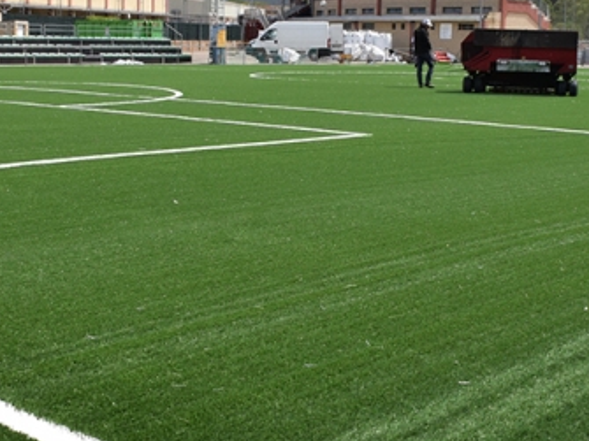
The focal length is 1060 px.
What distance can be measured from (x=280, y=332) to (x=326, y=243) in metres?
1.81

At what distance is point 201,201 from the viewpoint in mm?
7371

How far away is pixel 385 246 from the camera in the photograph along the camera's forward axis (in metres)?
5.96

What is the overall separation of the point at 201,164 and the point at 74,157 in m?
1.25

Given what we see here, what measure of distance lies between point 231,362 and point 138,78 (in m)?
24.2

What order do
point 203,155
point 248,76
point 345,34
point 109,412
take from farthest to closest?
point 345,34
point 248,76
point 203,155
point 109,412

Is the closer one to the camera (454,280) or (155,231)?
(454,280)

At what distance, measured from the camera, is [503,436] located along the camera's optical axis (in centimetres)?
327

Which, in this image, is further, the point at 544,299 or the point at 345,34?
the point at 345,34

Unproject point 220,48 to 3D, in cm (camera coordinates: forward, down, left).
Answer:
(5112, -839, 360)

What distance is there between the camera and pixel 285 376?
3.72 m

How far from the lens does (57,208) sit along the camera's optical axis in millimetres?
6994

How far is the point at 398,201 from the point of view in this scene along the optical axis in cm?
759

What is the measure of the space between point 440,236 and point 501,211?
41.7 inches

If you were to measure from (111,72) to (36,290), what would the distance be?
2709 cm

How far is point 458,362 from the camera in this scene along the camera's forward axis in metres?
3.93

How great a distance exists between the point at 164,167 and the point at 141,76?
2025 centimetres

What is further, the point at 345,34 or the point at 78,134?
the point at 345,34

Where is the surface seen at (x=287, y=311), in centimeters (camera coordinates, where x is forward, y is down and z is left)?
(454, 39, 3)

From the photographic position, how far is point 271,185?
8.20 metres

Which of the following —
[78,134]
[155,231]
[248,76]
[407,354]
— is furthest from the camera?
[248,76]

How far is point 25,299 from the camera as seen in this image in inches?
184

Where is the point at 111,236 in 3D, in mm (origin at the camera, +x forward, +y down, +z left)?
(6092, 90, 1055)
